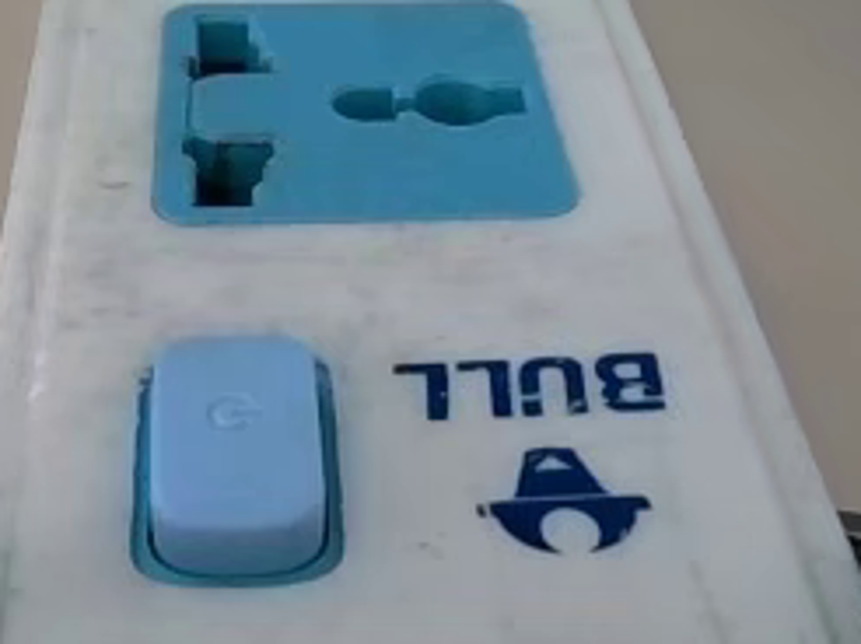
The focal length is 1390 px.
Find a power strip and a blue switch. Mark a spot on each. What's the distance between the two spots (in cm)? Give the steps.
Power strip: pixel (404, 575), depth ≈ 8.1 cm
Blue switch: pixel (232, 470), depth ≈ 8.2 cm
Difference across the image ≈ 1.2 cm
Depth difference = 8.2 - 8.1 = 0.1 cm
Straight-line distance = sqrt(difference across the image^2 + depth difference^2) = sqrt(1.2^2 + 0.1^2) = 1.2 cm
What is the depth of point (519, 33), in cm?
12.2
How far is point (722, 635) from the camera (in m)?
0.078
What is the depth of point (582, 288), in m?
0.098
